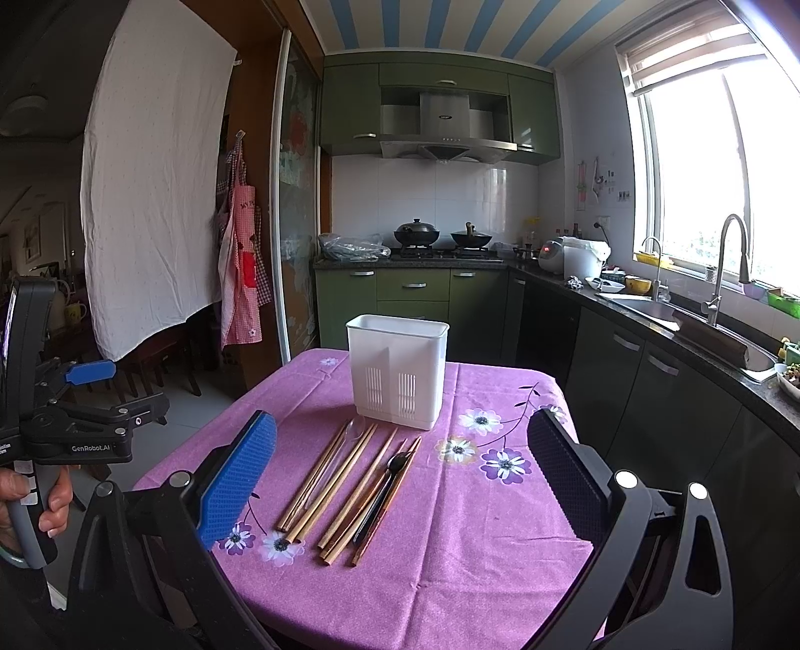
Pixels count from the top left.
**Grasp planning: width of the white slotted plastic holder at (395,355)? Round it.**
About 14 cm

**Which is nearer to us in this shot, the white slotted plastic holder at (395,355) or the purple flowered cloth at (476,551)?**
The purple flowered cloth

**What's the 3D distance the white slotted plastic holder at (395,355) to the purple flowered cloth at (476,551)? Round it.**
About 28 cm

